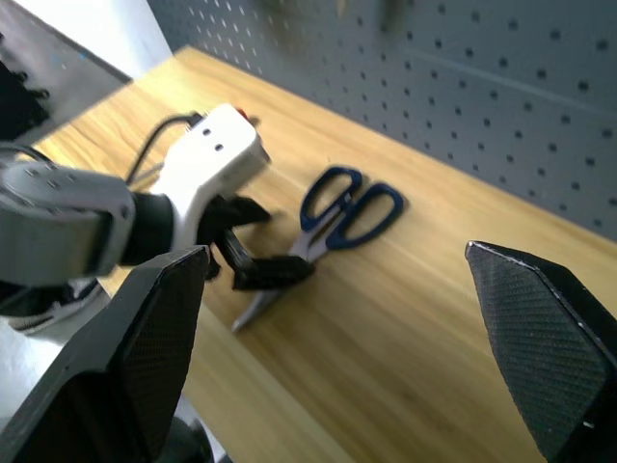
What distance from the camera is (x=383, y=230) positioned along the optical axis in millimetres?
324

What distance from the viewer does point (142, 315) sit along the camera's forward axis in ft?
0.217

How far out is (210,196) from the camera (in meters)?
0.253

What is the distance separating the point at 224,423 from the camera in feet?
0.867

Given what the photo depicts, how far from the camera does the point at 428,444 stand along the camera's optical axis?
0.759 feet

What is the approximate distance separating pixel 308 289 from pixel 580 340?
0.823ft

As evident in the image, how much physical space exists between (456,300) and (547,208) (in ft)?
0.434

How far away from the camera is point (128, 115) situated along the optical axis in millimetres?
509

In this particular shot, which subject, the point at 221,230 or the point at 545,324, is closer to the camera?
the point at 545,324

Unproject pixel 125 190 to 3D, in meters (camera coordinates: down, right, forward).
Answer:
(-0.023, -0.105, 0.226)

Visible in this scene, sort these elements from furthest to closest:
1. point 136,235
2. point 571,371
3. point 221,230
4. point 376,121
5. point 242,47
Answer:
point 242,47
point 376,121
point 221,230
point 136,235
point 571,371

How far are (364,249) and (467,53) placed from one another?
0.548ft

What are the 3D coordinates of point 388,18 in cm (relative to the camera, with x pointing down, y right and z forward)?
(-17.0, 6.9, 30.5)

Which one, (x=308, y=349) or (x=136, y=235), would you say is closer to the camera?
(x=136, y=235)

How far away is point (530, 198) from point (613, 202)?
0.060m

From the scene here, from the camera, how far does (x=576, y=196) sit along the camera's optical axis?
11.86 inches

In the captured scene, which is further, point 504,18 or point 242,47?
point 242,47

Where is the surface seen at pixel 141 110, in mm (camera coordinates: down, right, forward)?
(-160, -216, 509)

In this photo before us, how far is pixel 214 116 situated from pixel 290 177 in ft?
0.424

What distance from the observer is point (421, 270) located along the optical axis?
29.7 cm

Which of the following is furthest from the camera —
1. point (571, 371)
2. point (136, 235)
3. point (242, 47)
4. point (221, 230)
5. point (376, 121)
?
point (242, 47)

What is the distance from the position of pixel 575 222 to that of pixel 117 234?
13.79 inches

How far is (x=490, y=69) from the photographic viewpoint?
274mm
